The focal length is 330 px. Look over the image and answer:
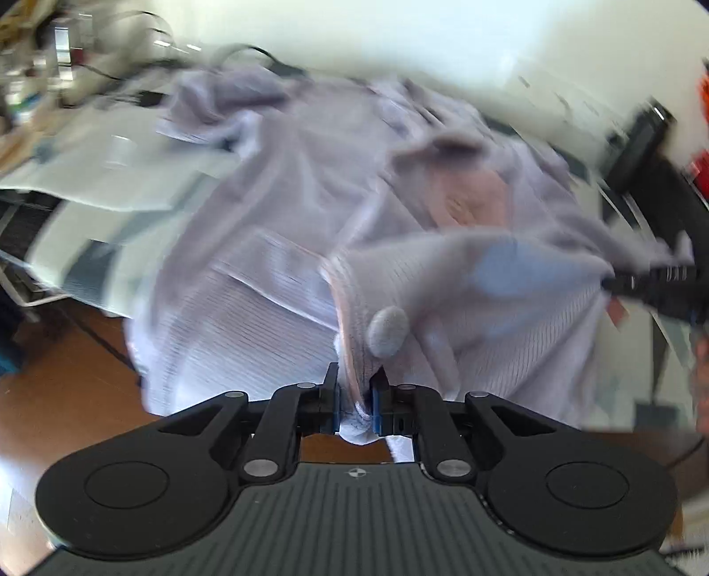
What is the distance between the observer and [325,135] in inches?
14.87

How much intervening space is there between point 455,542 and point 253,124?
41.1 centimetres

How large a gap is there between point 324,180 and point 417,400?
28.5 centimetres

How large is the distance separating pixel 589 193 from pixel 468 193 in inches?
14.06

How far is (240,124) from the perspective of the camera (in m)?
0.347

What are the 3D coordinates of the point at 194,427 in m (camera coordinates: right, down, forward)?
(-0.044, 0.036, 0.076)

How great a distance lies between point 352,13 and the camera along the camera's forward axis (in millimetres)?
463

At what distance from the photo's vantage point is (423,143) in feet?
1.115

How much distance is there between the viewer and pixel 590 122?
0.509 m

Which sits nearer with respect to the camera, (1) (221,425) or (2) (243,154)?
(1) (221,425)

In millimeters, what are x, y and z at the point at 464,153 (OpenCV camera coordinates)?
(129, -171, 359)

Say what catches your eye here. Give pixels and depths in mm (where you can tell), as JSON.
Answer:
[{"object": "brown floor", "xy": [66, 376]}, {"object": "lilac ribbed knit sweater", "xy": [283, 230], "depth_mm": 278}]

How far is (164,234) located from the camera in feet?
0.891

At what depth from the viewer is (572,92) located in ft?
1.560

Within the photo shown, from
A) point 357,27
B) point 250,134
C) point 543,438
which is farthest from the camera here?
point 357,27

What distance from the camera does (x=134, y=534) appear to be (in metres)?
0.034

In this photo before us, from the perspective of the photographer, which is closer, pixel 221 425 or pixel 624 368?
pixel 221 425

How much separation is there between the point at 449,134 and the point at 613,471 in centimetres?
38.8
